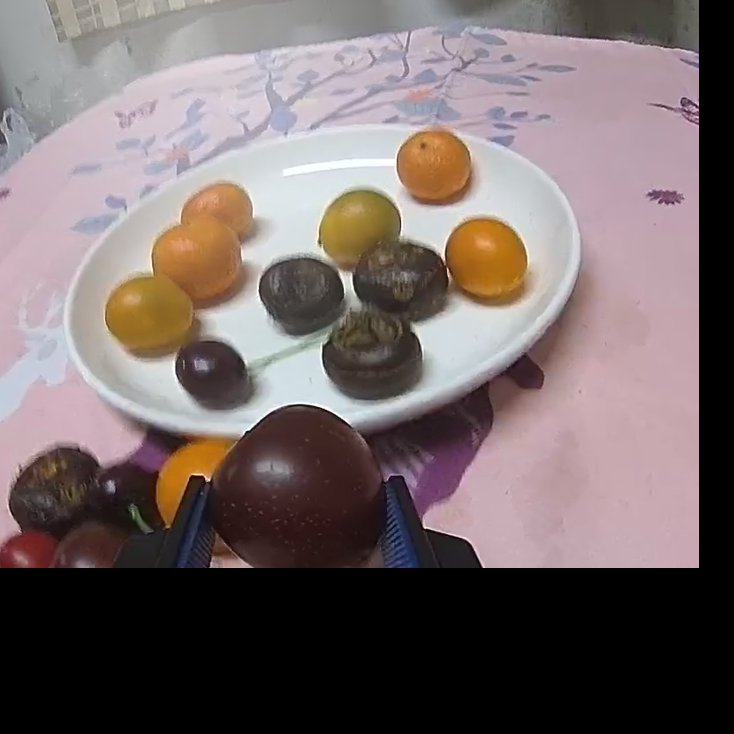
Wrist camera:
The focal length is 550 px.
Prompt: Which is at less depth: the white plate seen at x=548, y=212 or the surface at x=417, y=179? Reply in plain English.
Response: The white plate seen at x=548, y=212.

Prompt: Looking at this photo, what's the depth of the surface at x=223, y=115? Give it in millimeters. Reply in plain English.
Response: The surface at x=223, y=115 sits about 531 millimetres away.

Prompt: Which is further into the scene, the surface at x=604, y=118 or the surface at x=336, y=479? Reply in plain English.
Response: The surface at x=604, y=118, I'd say.

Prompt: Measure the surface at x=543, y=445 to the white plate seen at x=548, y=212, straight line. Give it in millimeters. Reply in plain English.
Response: That's roughly 123 millimetres.

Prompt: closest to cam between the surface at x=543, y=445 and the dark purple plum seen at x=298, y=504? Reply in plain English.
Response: The dark purple plum seen at x=298, y=504 sits closer.

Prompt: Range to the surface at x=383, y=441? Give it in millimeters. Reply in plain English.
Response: I'd estimate 194 millimetres.

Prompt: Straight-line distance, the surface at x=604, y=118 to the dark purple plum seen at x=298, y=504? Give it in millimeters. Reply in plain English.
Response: 432 millimetres

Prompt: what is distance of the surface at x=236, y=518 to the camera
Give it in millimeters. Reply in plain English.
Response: I'd say 102 millimetres.

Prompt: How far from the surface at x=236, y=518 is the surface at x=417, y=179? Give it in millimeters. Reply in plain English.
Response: Straight line: 241 millimetres.

